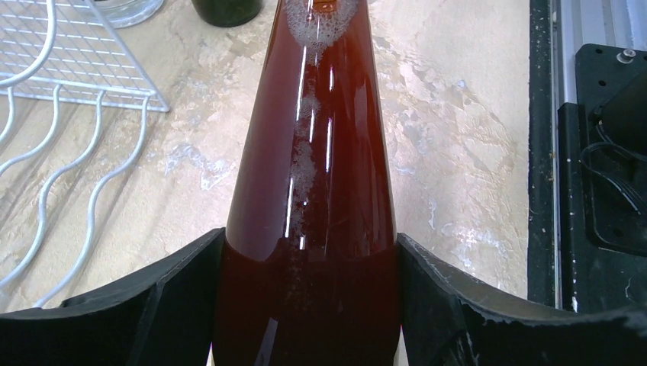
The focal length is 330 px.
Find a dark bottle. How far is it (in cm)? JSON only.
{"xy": [308, 303], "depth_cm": 10.2}
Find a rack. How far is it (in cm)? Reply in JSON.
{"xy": [68, 62], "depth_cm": 32.5}
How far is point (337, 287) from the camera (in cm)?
10.4
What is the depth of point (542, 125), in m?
0.285
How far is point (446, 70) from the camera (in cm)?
31.4
